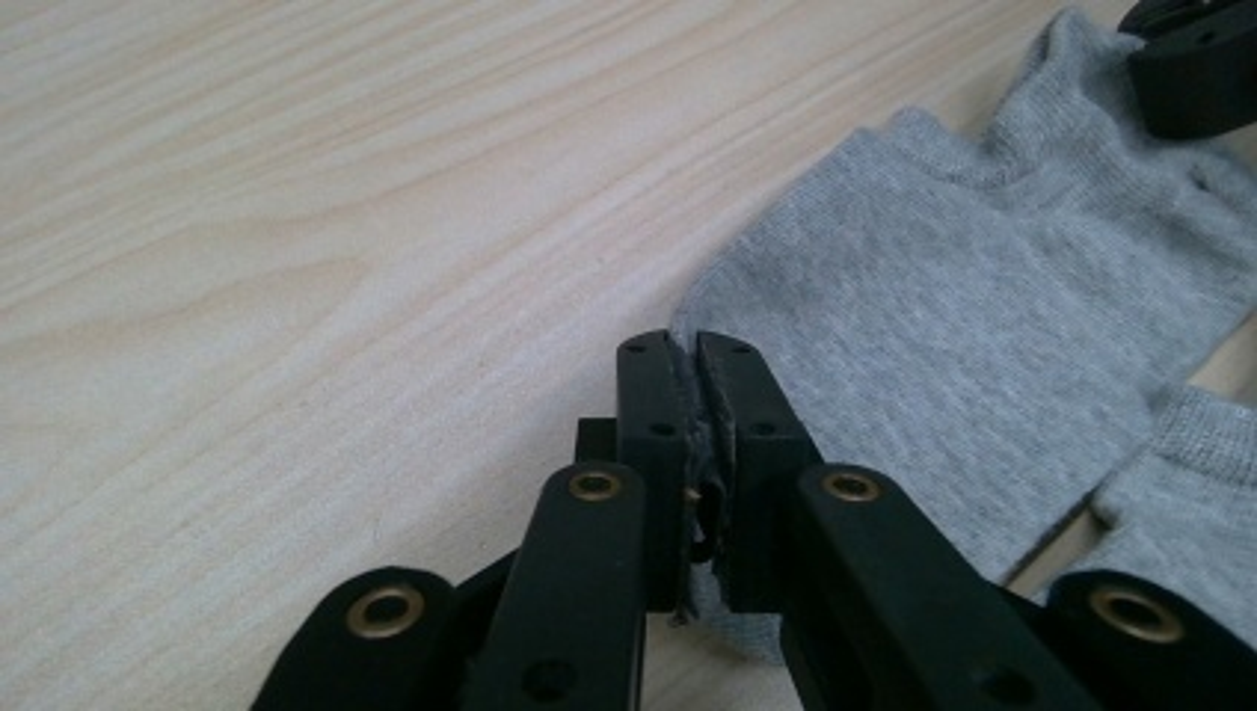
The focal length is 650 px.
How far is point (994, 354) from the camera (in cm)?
11.2
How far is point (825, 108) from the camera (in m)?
0.16
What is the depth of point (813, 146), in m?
0.15
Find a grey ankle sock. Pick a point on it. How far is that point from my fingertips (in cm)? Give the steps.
Where the fingertips would meet: pixel (683, 398), depth ≈ 11.4 cm
Grey ankle sock: pixel (976, 288), depth ≈ 12.0 cm
Ahead = object depth - fingertip depth = 12.0 - 11.4 = 0.6 cm
Right of the fingertips ≈ 5.6 cm
Down from the fingertips ≈ -2.0 cm
Total distance = sqrt(ahead^2 + right^2 + down^2) = sqrt(0.6^2 + 5.6^2 + (-2.0)^2) = 6.0 cm
